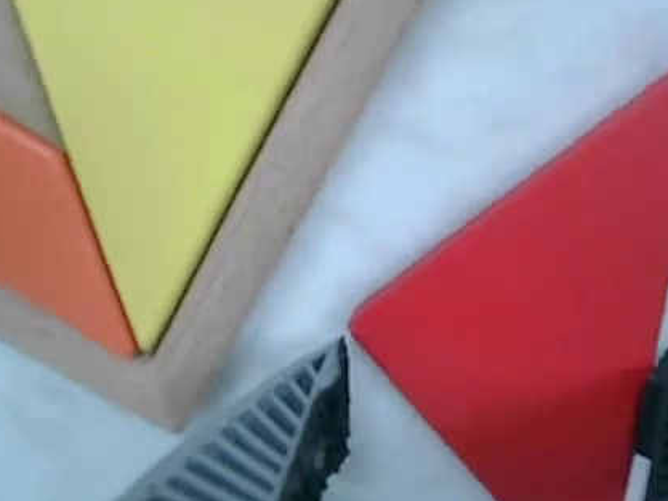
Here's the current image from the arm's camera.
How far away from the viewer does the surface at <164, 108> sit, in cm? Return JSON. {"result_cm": 11.8}
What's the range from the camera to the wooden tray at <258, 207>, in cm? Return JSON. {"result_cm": 12.1}
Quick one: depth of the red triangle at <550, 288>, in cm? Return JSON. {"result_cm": 11.4}
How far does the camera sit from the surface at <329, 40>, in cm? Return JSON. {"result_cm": 11.3}
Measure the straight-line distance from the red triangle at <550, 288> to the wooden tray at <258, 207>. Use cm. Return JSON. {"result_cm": 5.0}
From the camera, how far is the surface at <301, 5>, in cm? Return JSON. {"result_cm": 11.0}
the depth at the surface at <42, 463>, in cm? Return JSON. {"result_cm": 14.5}
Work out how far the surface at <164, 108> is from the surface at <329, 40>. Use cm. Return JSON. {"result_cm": 2.8}
